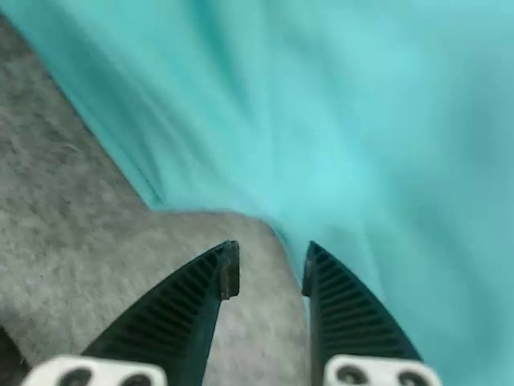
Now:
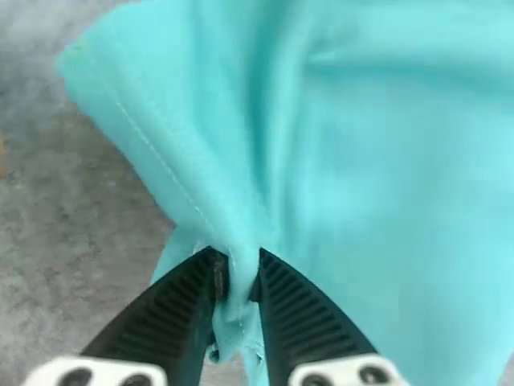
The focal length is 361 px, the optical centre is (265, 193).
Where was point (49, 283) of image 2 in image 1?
[64, 217]
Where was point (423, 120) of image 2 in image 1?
out of view
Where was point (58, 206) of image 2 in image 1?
[44, 123]
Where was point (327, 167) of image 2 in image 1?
out of view
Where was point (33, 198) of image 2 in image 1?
[19, 120]
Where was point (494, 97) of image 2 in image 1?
out of view
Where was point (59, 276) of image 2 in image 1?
[71, 206]
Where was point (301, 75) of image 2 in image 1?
out of view
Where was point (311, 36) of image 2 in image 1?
out of view
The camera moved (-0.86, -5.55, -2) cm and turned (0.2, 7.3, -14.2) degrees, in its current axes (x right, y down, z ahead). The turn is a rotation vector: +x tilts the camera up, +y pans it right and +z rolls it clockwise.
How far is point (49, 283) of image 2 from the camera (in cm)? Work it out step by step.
In image 1: (64, 217)
Lens distortion: small
With the camera's turn undone = (64, 217) rotated by (-0.2, -7.3, 14.2) degrees = (-1, 160)
Parallax in y = 160 - 283 = -123 px
Pixels from centre = 160 - 193 = -33 px
Depth = (focal length × move down - pixels from centre × move ahead) / parallax = (361 × (-5.55) - (-33) × (-2)) / (-123) = (-2003.55 - 66) / (-123) = -2069.55 / (-123) = 16.8 cm
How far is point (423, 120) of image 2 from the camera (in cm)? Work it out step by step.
In image 1: out of view, so can't triangulate
Estimated depth ≈ 13.5 cm
